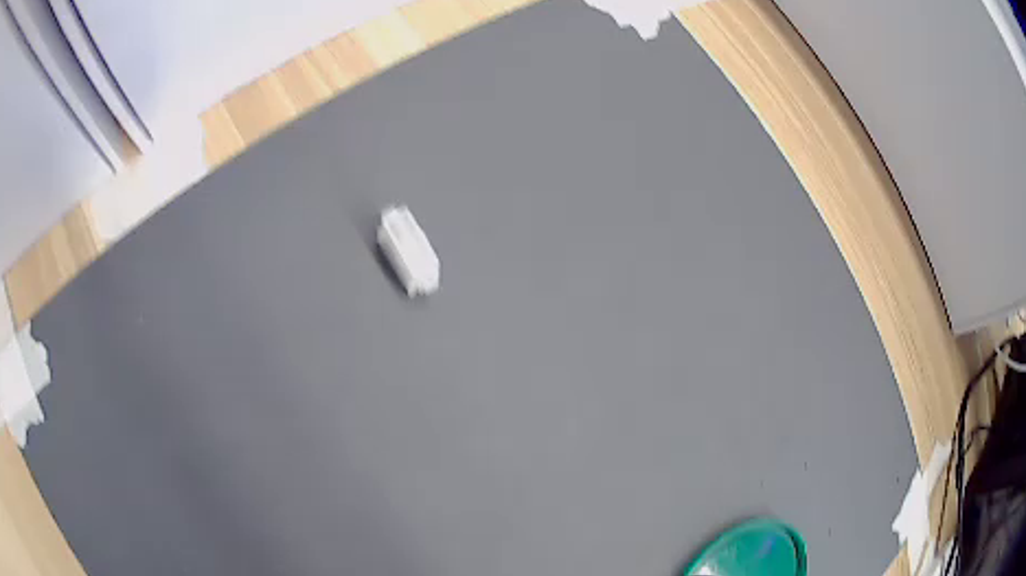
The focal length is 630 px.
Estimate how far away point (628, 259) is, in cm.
24.6
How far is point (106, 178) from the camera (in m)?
0.220
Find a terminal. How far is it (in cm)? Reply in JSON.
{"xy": [408, 252], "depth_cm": 21.3}
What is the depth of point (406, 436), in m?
0.217
